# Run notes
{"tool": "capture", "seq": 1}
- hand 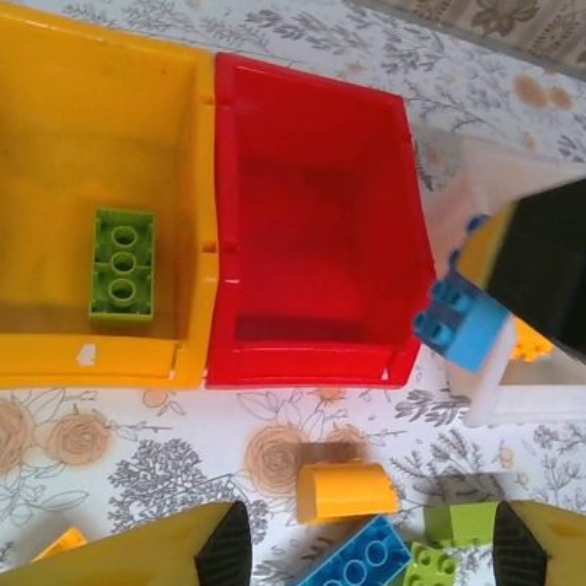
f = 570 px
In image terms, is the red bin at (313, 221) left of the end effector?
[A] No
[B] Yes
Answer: [B] Yes
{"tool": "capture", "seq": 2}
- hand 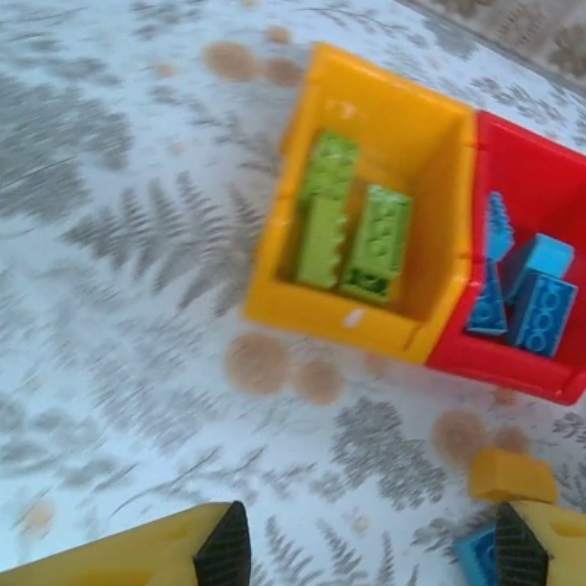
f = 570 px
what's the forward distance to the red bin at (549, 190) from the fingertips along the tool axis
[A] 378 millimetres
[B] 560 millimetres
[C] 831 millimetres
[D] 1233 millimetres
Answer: [A] 378 millimetres
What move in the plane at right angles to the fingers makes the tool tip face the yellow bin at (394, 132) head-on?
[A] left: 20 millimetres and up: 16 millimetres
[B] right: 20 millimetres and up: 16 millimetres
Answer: [B] right: 20 millimetres and up: 16 millimetres
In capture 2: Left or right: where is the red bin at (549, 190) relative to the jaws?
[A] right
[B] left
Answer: [A] right
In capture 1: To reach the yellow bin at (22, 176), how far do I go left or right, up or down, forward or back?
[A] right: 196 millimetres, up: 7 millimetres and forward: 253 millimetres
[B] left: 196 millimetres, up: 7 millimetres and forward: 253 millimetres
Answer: [B] left: 196 millimetres, up: 7 millimetres and forward: 253 millimetres
